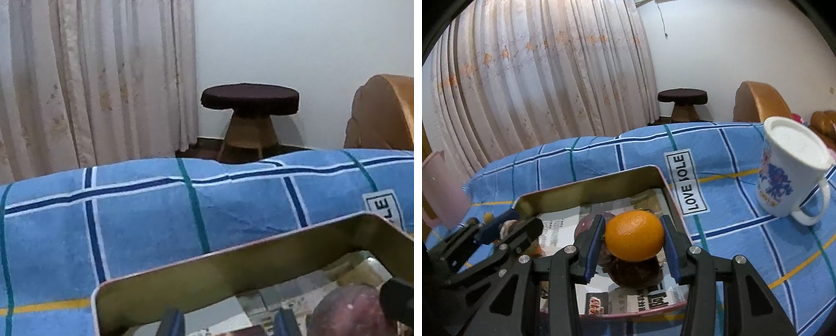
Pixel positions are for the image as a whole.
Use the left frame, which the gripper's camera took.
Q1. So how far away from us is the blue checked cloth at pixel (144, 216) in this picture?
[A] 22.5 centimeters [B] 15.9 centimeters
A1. A

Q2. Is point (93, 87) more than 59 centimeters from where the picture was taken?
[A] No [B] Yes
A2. B

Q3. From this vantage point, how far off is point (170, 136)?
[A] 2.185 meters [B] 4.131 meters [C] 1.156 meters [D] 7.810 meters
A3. A

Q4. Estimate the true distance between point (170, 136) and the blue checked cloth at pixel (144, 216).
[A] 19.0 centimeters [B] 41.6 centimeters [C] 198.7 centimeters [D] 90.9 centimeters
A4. C

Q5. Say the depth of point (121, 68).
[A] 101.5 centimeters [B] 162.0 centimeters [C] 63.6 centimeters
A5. B

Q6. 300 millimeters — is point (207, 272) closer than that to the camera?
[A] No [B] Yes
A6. B

